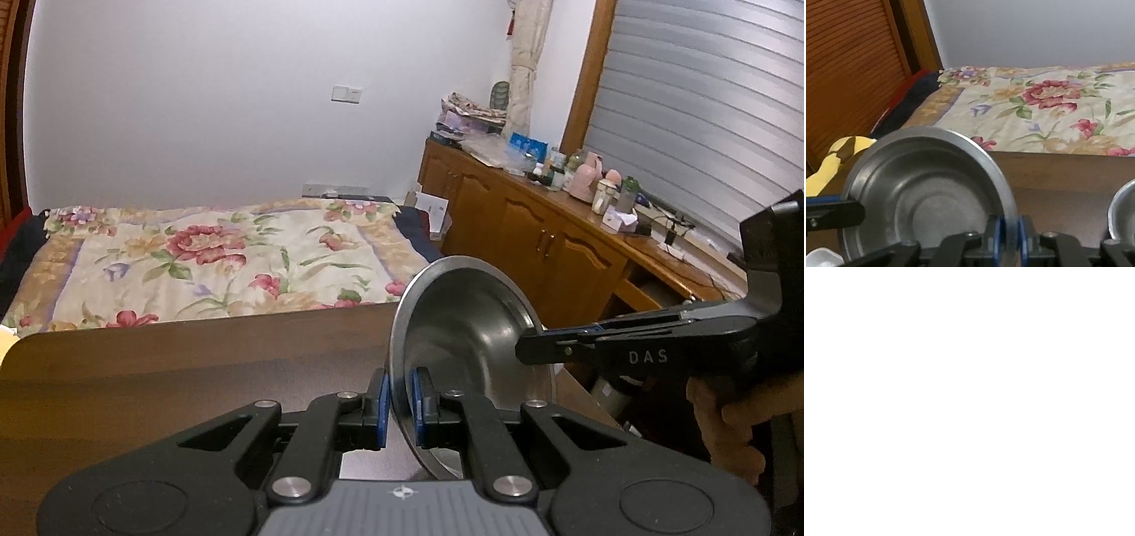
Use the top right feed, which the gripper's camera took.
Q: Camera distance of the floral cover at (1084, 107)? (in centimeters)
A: 100.9 centimeters
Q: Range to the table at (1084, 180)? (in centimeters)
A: 35.3 centimeters
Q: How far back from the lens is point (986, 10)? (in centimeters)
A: 212.8 centimeters
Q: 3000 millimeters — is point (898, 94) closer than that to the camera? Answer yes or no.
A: yes
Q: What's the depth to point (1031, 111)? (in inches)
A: 42.5 inches
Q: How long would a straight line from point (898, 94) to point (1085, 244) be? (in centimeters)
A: 124.5 centimeters
